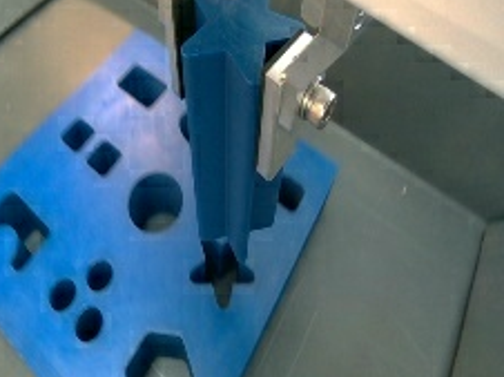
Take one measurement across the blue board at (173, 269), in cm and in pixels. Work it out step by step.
Physical span: about 22.3 cm
Edges: (34, 135), (254, 347)
Span in the image = sqrt((254 - 34)^2 + (347 - 135)^2) = 306 px
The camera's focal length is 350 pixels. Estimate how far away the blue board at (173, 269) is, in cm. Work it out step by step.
Distance = focal length * physical span / span in the image = 350 * 22.3 / 306 = 25.5 cm
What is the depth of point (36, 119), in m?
0.373
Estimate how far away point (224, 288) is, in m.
0.241
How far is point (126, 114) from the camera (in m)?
0.310
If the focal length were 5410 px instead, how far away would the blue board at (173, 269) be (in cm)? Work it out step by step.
Distance = focal length * physical span / span in the image = 5410 * 22.3 / 306 = 394.3 cm
